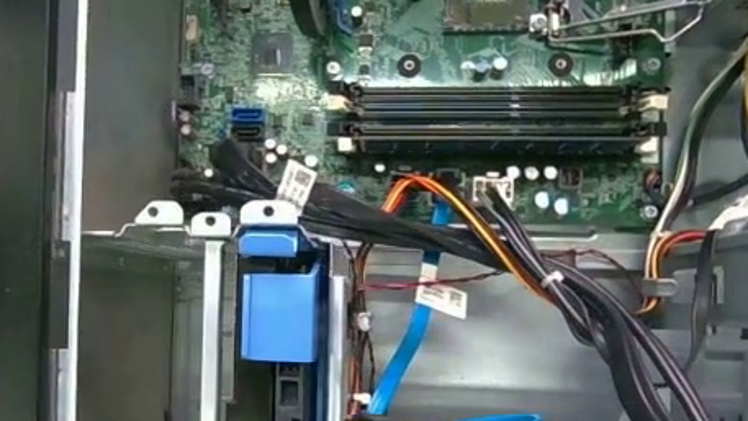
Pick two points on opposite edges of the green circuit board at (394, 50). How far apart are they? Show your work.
Physical span ~ 24.6 cm
Edge pixels: (184, 42), (669, 62)
Apparent span = sqrt((669 - 184)**2 + (62 - 42)**2) = 485 px
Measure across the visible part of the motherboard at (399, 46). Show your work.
Physical span ~ 24.7 cm
Edge pixels: (183, 33), (668, 63)
Apparent span = sqrt((668 - 183)**2 + (63 - 33)**2) = 486 px
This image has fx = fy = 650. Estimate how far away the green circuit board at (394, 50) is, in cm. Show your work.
Distance from the camera = focal length * physical span / apparent span = 650 * 24.6 / 485 = 33.0 cm
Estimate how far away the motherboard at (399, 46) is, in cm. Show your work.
Distance from the camera = focal length * physical span / apparent span = 650 * 24.7 / 486 = 33.0 cm
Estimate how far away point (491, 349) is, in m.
0.34
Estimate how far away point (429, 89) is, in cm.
32.4
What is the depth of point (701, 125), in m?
0.31
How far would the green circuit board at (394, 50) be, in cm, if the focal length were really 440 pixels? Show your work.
Distance from the camera = focal length * physical span / apparent span = 440 * 24.6 / 485 = 22.3 cm
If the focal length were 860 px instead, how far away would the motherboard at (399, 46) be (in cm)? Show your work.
Distance from the camera = focal length * physical span / apparent span = 860 * 24.7 / 486 = 43.7 cm
